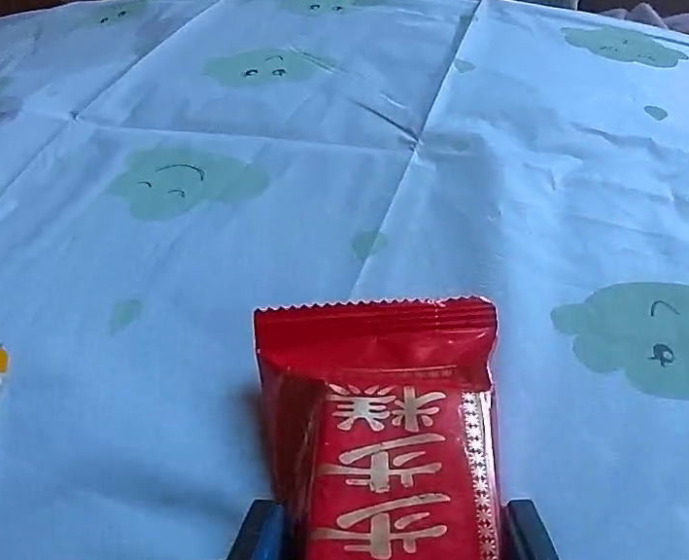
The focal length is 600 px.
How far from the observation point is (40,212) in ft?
0.72

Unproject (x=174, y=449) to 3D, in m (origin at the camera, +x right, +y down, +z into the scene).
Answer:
(-0.043, 0.041, 0.140)

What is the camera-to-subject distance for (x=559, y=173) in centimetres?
20.9

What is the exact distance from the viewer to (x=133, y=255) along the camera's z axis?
0.20m

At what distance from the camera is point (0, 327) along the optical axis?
17.7 centimetres

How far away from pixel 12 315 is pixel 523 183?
0.18 meters

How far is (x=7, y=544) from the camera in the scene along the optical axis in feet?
0.40

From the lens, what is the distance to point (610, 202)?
7.72 inches

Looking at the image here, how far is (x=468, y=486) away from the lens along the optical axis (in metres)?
0.11

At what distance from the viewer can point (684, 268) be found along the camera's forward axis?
170 mm

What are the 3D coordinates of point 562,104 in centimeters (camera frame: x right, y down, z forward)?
(9.5, -8.0, 24.6)

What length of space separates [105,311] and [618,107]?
22.7cm

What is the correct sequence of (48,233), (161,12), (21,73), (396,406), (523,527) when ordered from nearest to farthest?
(523,527), (396,406), (48,233), (21,73), (161,12)

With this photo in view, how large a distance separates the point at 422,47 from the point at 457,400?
0.737ft

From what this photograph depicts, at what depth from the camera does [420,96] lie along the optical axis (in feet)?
0.83

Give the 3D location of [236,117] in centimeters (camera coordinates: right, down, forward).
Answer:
(-4.8, -7.3, 25.6)

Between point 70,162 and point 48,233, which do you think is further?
point 70,162

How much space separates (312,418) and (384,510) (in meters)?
0.03

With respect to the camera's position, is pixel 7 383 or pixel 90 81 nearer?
pixel 7 383

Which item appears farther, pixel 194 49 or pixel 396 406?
pixel 194 49

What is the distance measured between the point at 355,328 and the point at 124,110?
0.638 ft

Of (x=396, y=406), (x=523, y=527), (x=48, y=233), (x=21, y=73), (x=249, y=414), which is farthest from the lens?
(x=21, y=73)

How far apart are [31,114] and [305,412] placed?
253 mm
